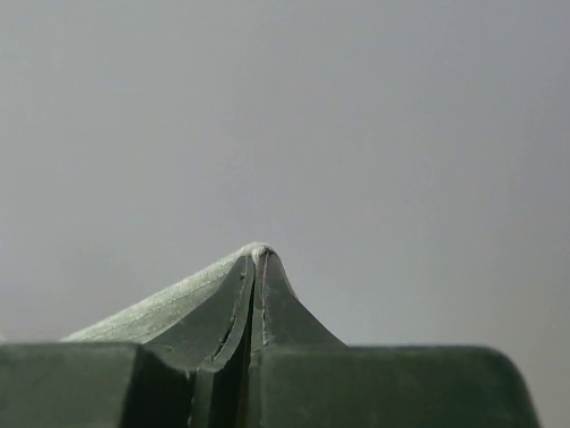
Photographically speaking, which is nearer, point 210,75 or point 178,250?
point 210,75

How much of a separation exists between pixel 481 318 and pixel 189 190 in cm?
33.6

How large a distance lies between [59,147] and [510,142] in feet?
1.655

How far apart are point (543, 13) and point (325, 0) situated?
0.169m

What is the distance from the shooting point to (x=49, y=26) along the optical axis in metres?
0.480

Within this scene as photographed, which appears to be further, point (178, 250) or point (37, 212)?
point (37, 212)

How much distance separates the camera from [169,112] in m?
0.477

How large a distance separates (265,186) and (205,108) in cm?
10.2

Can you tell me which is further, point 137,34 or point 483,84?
point 137,34

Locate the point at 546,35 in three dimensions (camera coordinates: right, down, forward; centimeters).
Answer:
(19.7, -13.4, 33.6)

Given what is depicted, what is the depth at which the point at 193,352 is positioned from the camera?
0.236 feet

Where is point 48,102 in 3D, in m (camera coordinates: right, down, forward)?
(-0.286, -0.135, 0.527)

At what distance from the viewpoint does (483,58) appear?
1.170 ft

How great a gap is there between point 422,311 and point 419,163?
0.159 m

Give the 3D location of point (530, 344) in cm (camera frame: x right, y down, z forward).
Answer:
(23.7, 12.6, 43.5)

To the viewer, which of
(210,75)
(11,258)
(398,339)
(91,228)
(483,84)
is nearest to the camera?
(483,84)

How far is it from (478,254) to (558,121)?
133 millimetres

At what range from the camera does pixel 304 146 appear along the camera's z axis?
1.447 ft

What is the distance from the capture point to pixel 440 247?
17.00 inches

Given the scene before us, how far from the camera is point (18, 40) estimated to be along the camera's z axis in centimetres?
50.1

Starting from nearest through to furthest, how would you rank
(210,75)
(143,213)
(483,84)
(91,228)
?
1. (483,84)
2. (210,75)
3. (143,213)
4. (91,228)

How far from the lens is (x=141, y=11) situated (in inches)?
17.27

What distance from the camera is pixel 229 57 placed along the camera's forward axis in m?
0.430
